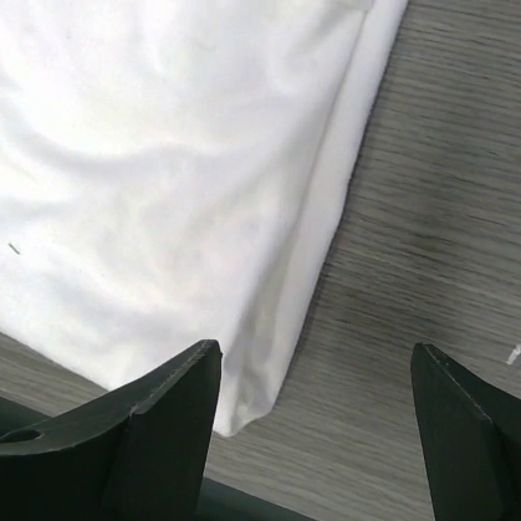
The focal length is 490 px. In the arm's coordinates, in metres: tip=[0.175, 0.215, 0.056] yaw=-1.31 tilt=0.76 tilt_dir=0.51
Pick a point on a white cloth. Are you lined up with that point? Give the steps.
White cloth: pixel (139, 161)
Where the gripper would land, going straight down: (341, 328)
Gap right in the image: about -0.071 m
Gap up in the image: about 0.063 m
Image right, in the arm's axes = (cos(yaw), sin(yaw)) = (cos(-1.31), sin(-1.31)) = (0.258, -0.966)
Image up, in the arm's axes = (-sin(yaw), cos(yaw)) = (0.966, 0.258)
Move = gap right * image right + gap up * image up = -0.071 * (0.258, -0.966) + 0.063 * (0.966, 0.258) = (0.043, 0.085) m
Target = tip + move = (0.175, 0.215) + (0.043, 0.085) = (0.218, 0.300) m
Length of the move = sqrt(0.043^2 + 0.085^2) = 0.095 m
Lined up (within 0.02 m)? 0.095 >= 0.02, so no
